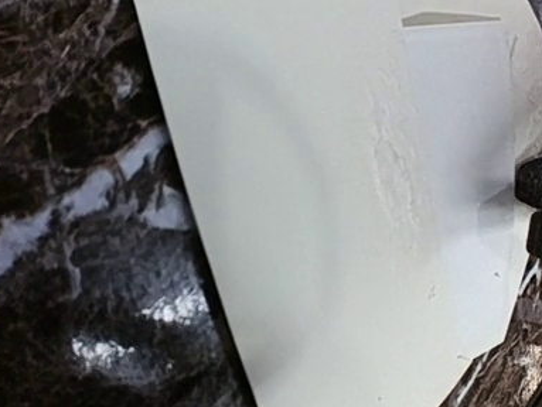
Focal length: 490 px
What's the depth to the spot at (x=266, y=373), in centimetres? about 11.8 cm
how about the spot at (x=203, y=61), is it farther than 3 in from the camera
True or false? true
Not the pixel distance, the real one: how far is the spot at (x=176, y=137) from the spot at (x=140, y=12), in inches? about 1.1 in
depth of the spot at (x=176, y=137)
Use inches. about 3.9 in
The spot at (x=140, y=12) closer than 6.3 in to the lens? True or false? true
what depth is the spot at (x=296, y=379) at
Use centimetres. about 12.5 cm
